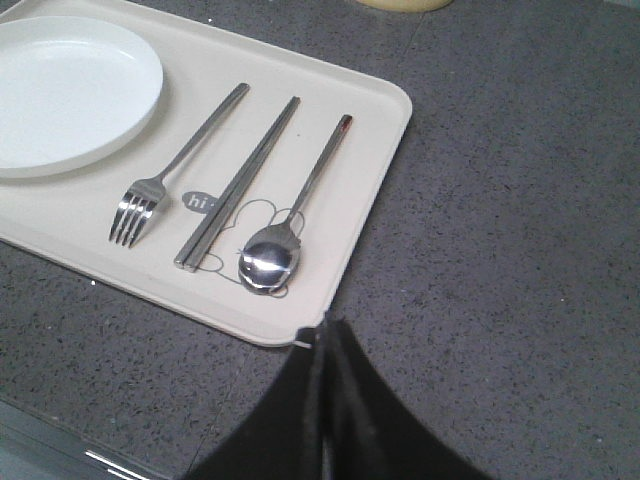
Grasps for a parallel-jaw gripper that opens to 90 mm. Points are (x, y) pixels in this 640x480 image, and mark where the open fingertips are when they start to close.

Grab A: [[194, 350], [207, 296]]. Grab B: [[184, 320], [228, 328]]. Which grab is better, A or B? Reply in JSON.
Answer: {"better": "A", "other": "too_narrow"}

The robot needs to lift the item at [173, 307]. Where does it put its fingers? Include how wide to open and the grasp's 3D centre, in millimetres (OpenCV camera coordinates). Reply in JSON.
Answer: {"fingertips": [[195, 344], [217, 306]], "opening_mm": 27, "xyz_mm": [-66, 57, 295]}

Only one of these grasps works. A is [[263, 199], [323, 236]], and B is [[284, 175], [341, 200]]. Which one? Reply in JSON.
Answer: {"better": "A", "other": "off_balance"}

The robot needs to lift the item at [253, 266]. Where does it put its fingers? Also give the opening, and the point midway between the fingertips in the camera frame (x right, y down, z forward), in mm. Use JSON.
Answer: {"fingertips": [[260, 204], [330, 252]], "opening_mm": 63, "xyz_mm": [-16, -1, 342]}

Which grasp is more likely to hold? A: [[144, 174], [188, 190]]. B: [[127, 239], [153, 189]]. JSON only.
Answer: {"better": "A", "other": "finger_hits_object"}

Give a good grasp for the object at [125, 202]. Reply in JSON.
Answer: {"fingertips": [[165, 157], [198, 168]]}

